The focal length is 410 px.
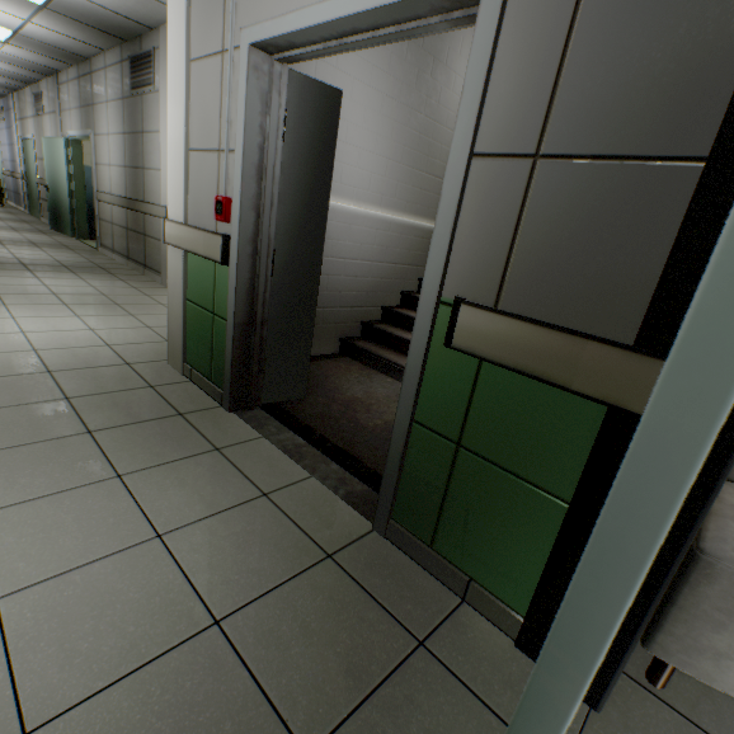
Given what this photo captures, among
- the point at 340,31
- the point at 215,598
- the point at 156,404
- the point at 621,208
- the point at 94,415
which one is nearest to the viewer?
the point at 621,208

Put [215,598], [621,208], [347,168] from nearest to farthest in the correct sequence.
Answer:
[621,208] → [215,598] → [347,168]

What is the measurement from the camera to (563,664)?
57 centimetres

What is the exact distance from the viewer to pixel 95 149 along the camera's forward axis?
7851mm

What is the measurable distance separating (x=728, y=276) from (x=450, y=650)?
147 centimetres

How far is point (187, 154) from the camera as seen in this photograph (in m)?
2.78

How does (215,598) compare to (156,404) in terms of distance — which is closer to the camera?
(215,598)

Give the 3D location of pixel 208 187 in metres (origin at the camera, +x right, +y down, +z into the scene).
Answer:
(-1.01, -1.15, 2.66)

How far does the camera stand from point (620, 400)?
3.63 ft

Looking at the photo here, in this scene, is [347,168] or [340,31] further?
[347,168]

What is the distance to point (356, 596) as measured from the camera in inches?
60.8

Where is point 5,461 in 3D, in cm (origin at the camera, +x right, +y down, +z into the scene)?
(-173, 45, 197)

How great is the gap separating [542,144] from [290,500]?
1799 mm

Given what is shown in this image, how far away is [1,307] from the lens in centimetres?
410

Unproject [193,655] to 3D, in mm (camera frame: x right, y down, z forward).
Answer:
(-537, 899, 1248)

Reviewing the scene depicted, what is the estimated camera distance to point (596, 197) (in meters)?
1.14

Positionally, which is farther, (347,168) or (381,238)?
(381,238)

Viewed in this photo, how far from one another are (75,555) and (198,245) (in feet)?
6.35

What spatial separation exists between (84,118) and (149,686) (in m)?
10.2

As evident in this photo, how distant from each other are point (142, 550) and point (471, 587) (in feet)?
4.27

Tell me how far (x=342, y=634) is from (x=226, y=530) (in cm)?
68

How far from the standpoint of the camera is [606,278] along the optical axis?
1.15 m

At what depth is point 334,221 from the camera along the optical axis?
154 inches
